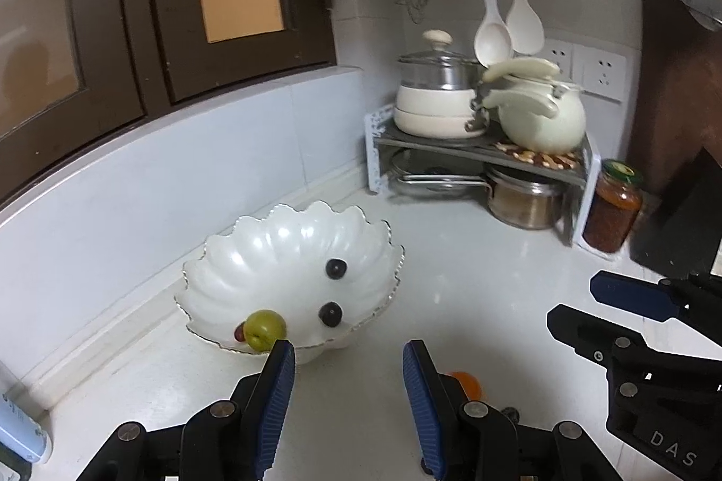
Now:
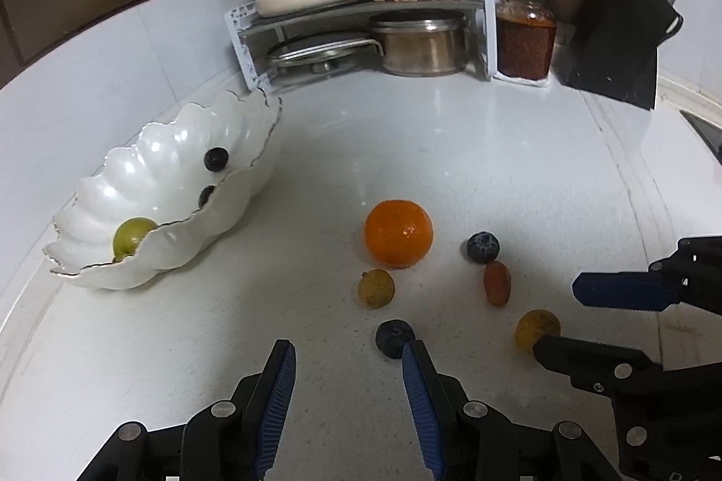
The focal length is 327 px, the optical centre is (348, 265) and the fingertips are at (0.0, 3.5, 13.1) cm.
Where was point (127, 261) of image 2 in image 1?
[259, 351]
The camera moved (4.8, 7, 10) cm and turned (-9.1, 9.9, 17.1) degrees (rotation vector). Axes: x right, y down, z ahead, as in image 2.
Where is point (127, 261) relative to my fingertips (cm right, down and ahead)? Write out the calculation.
In image 1: (259, 351)
Lens distortion: too large to triangulate
Depth ~ 18.7 cm
Right of the camera ~ -15.2 cm
Down from the camera ~ -0.2 cm
Offset = (right, down, depth) - fingertips = (-15.2, -0.2, 18.7) - (0.0, 3.5, 13.1) = (-15.2, -3.7, 5.6) cm
Would the fingertips close on that exact spot? no
